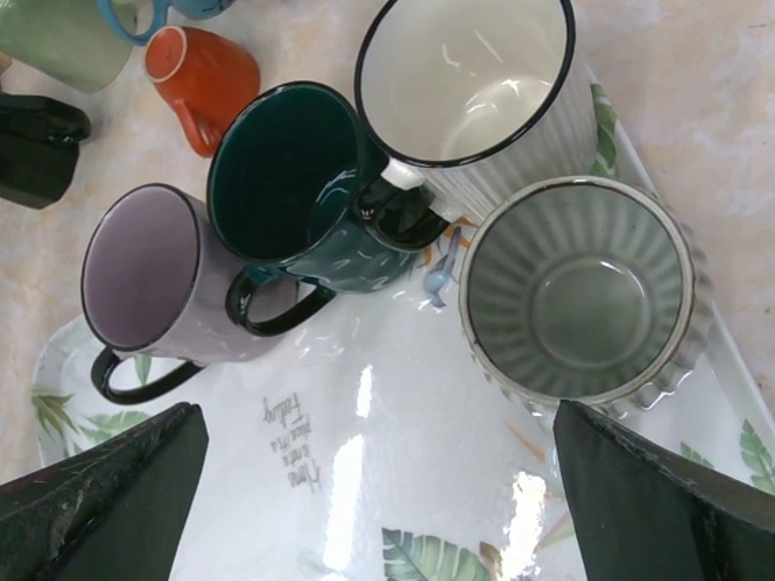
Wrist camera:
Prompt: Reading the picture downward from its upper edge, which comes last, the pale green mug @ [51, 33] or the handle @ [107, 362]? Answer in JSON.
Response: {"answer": "the handle"}

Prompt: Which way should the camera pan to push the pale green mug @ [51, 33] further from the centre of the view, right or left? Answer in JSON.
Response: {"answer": "right"}

